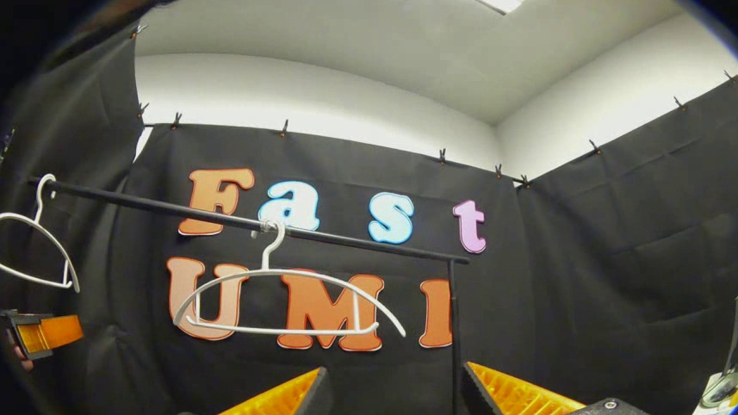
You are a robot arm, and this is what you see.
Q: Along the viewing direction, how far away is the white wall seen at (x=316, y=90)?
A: 6.8 ft
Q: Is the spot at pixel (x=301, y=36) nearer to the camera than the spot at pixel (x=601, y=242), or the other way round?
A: the spot at pixel (x=601, y=242)
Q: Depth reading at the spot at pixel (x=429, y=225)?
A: 4.0 ft
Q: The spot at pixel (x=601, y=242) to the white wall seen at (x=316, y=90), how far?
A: 7.5 ft
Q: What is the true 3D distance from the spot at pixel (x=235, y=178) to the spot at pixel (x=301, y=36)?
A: 5.8 ft
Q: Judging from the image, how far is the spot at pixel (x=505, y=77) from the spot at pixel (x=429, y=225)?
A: 6.9 ft
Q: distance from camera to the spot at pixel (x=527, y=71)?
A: 6.6 ft
